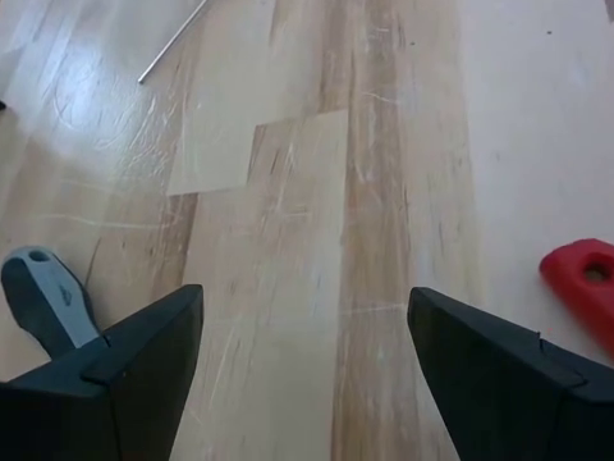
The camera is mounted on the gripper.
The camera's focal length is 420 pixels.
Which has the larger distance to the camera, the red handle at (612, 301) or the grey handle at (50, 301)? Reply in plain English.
The grey handle.
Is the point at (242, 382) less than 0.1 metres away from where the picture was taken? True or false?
False.
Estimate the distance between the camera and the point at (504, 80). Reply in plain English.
0.162 metres or so.
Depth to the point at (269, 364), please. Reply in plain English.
0.146 metres, roughly.
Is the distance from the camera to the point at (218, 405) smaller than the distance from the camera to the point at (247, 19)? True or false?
True.
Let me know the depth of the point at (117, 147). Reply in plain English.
It's 0.228 metres away.
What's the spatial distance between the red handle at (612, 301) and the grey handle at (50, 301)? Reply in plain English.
0.190 metres
